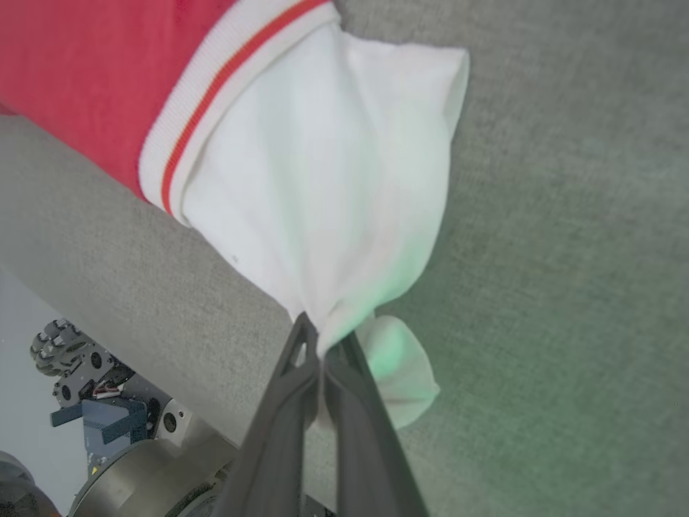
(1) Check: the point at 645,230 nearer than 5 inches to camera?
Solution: Yes.
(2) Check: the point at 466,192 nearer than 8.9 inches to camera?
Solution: Yes.
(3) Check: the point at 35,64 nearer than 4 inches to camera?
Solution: No.
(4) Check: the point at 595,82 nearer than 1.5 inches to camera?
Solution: No.
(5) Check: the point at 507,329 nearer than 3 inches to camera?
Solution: No.
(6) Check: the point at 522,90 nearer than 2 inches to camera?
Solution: No.
